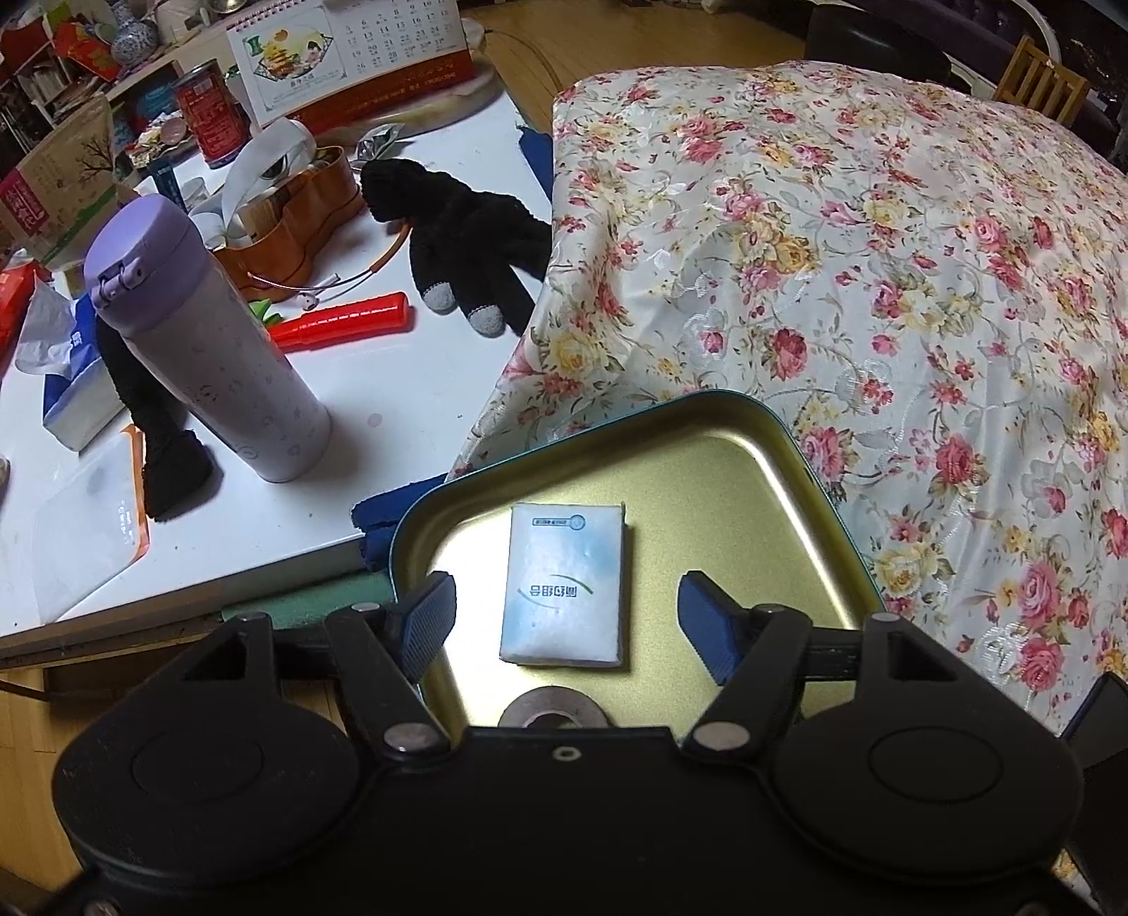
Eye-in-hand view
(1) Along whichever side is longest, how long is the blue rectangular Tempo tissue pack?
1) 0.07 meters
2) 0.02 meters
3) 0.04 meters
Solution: 1
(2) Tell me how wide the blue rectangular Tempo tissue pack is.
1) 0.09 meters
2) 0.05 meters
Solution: 2
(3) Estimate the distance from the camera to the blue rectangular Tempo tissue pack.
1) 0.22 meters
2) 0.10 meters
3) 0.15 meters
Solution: 1
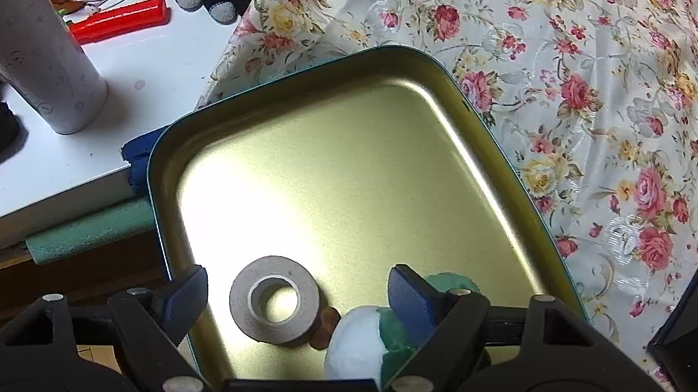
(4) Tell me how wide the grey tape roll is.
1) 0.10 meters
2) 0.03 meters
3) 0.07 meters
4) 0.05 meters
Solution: 4
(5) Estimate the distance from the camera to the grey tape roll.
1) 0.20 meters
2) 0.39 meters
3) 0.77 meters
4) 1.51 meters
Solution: 1
